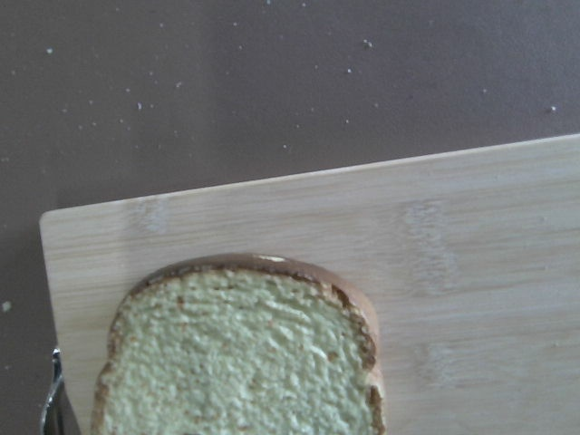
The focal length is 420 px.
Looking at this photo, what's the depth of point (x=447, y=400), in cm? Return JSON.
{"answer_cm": 16.8}
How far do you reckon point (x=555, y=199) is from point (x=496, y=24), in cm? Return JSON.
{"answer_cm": 7.8}
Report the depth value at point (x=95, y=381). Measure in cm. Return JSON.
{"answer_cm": 17.8}
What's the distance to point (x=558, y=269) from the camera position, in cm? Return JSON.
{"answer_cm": 16.2}
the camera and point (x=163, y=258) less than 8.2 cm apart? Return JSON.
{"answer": false}
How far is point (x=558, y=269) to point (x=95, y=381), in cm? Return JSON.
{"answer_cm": 19.4}
